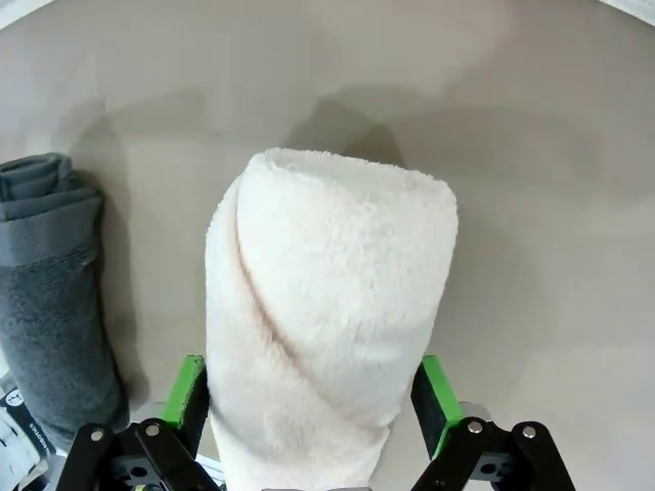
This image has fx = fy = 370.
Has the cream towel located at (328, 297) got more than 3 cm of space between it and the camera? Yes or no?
Yes.
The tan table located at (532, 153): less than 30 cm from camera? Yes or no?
Yes.
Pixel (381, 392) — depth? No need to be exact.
10 cm.
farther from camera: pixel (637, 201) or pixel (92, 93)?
Pixel (92, 93).
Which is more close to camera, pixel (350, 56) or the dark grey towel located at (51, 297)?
Pixel (350, 56).
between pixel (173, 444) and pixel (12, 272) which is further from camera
Pixel (12, 272).
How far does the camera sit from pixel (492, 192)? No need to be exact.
13 cm.
